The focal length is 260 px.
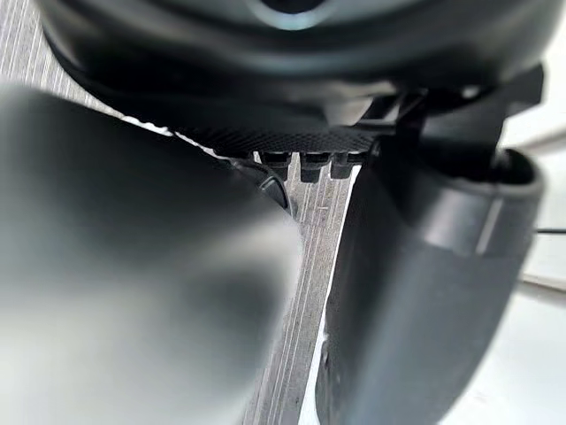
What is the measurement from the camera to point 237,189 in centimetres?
9.4

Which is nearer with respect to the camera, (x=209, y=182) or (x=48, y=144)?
(x=48, y=144)

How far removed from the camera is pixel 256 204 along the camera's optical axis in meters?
0.10

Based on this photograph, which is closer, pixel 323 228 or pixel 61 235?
pixel 61 235

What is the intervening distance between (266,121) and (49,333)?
58 millimetres

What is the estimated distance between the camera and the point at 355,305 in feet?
0.20

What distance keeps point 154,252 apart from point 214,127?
0.112 feet

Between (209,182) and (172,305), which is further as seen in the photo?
(209,182)

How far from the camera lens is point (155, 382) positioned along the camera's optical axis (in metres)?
0.06

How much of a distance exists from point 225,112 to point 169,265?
39 millimetres

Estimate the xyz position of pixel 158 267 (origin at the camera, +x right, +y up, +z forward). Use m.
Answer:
(-0.034, -0.010, 0.064)

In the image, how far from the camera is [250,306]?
77 mm

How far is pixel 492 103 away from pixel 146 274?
0.258 feet

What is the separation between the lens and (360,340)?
6.1 centimetres

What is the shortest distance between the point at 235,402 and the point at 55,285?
0.05 metres

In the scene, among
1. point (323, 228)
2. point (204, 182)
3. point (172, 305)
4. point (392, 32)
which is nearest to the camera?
point (392, 32)

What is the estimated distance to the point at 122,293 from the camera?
5.6cm

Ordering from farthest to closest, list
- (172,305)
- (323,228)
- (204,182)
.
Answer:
(323,228) → (204,182) → (172,305)

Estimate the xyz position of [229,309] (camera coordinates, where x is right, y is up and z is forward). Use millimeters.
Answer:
(-18, -23, 72)

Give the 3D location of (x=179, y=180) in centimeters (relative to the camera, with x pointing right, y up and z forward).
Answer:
(-3.5, 1.4, 8.0)

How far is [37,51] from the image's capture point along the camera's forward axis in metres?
0.62

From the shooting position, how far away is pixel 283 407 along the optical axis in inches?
27.85

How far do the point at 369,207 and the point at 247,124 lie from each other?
3.4cm
